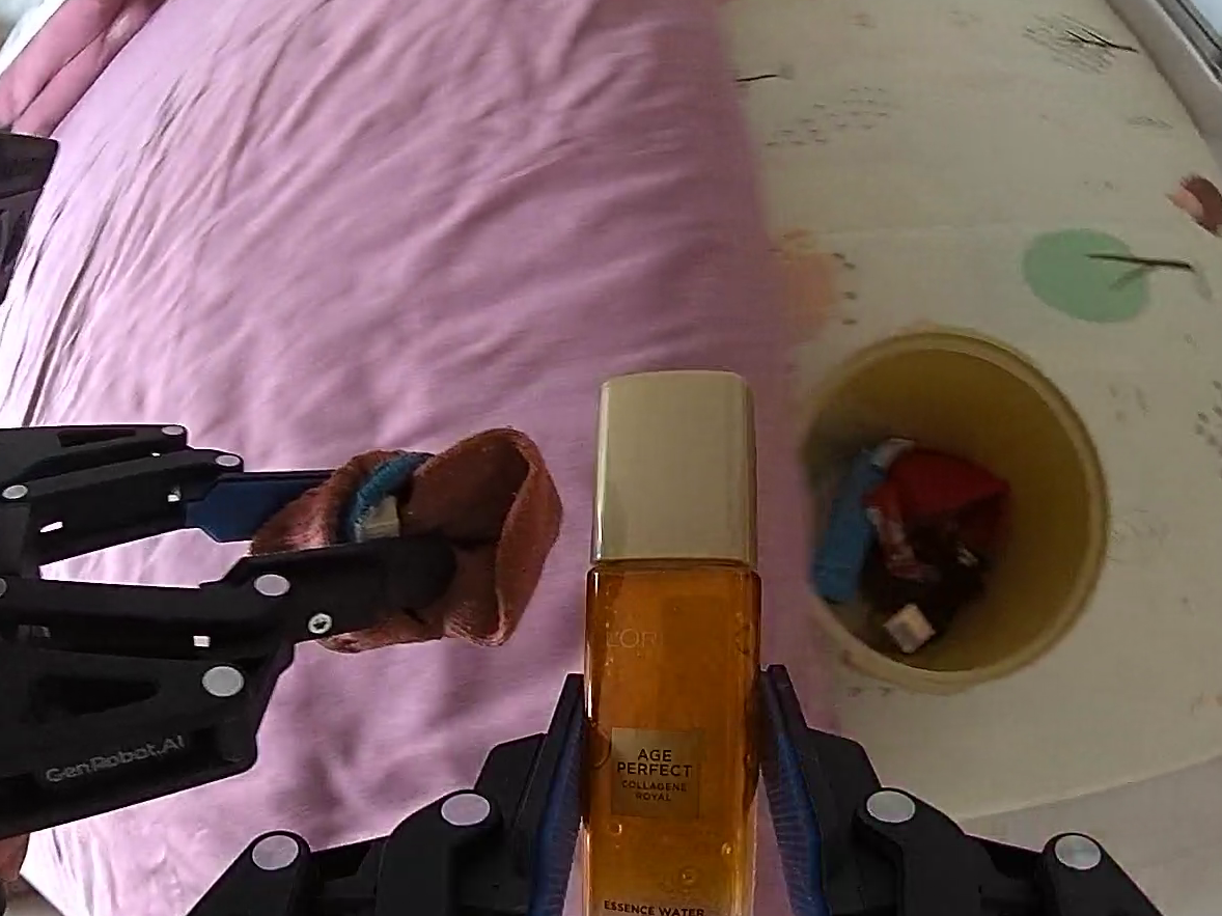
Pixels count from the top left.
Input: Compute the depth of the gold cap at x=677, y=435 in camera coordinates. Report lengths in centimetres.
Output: 11.2
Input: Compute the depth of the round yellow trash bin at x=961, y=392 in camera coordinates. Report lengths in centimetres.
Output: 54.2
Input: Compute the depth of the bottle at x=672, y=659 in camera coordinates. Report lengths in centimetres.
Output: 10.3
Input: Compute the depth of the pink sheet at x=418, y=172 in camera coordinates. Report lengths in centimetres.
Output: 31.2
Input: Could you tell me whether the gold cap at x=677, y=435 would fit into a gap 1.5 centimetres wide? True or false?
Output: false
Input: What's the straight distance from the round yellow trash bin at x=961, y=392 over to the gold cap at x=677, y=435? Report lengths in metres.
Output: 0.519
